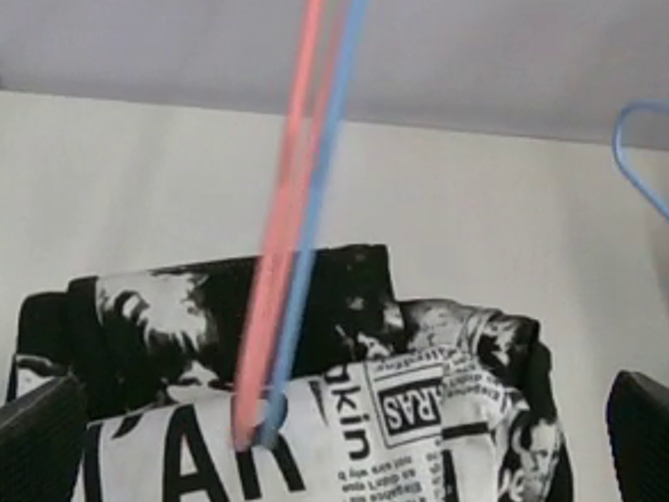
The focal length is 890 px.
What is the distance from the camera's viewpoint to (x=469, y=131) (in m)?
0.792

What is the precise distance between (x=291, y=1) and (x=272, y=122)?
4.23 inches

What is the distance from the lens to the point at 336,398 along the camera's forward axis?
1.238ft

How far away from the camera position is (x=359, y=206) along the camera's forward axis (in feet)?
2.328

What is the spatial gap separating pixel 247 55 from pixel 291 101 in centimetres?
5.8

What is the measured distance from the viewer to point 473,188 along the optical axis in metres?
0.732

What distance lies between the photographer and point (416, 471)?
361 millimetres

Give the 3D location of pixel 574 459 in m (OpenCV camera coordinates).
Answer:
(0.156, 0.136, 0.571)

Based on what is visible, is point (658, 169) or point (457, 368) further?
point (658, 169)

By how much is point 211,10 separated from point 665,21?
0.360 m

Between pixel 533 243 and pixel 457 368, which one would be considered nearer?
pixel 457 368

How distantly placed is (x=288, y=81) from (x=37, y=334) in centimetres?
39.0

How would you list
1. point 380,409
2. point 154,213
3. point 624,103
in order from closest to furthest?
point 380,409 → point 154,213 → point 624,103

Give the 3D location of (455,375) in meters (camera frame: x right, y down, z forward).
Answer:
(0.053, 0.055, 0.389)

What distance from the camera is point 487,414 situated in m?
0.377

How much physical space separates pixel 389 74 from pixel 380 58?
0.018 metres

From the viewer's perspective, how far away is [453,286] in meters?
0.661

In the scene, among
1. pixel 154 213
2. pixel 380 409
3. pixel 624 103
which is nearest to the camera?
pixel 380 409

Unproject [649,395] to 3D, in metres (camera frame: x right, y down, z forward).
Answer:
(0.047, 0.022, 0.131)

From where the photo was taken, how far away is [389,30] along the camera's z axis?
2.373ft

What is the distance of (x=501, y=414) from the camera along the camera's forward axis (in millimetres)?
379

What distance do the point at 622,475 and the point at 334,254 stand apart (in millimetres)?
303

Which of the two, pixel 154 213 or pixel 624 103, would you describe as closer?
pixel 154 213
